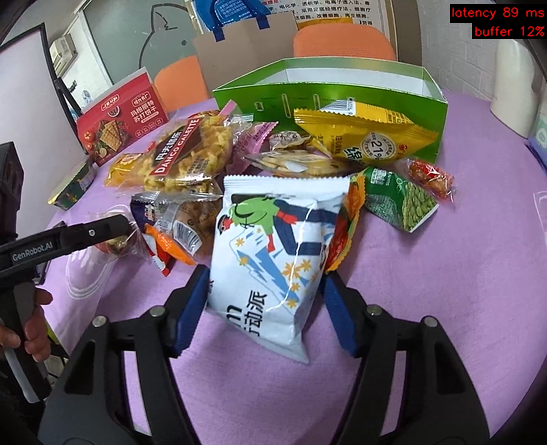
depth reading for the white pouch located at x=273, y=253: 3.8 inches
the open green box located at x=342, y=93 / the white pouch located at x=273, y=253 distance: 6.4 inches
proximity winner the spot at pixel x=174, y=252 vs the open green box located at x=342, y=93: the spot at pixel x=174, y=252
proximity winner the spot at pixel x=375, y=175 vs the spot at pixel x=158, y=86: the spot at pixel x=375, y=175
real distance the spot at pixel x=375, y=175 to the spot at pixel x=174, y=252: 5.7 inches
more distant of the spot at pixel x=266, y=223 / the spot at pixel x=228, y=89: the spot at pixel x=228, y=89
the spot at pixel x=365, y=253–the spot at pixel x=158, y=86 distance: 44.5 inches
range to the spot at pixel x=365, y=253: 5.0 inches
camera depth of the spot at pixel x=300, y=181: 4.3 inches
